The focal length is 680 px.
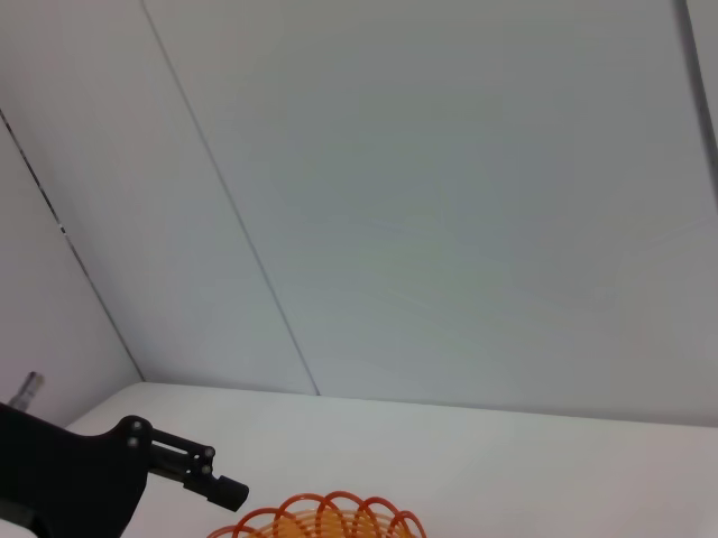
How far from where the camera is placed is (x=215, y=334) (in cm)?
78.3

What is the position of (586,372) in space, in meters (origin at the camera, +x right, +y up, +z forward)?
(0.156, -0.073, 0.486)

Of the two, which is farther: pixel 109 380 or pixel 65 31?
pixel 109 380

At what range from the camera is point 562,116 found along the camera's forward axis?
1.329 ft

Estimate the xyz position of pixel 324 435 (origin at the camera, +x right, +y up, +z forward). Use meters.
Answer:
(-0.038, -0.149, 0.614)

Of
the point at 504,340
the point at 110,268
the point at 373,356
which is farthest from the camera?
the point at 110,268

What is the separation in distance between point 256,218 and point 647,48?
1.223ft

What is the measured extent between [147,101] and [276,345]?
0.272 meters

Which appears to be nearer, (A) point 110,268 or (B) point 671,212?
(B) point 671,212

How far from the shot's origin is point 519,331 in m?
0.503

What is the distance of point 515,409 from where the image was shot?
54.3 centimetres

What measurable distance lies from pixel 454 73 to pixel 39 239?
26.90 inches

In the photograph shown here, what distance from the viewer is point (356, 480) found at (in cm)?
52.8

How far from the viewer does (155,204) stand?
2.382 ft

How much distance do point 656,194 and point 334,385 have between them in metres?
0.382

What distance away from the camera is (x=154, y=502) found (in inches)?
24.21

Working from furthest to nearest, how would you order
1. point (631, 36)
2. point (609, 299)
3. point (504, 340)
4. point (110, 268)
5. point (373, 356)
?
point (110, 268), point (373, 356), point (504, 340), point (609, 299), point (631, 36)

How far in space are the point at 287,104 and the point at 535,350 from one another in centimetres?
26.7

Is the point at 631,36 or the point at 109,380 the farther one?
the point at 109,380

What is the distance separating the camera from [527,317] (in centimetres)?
49.2

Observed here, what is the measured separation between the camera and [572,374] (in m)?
0.494

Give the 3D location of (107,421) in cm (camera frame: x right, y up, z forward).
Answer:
(-32.8, -19.2, 86.6)

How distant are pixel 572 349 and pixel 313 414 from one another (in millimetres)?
278
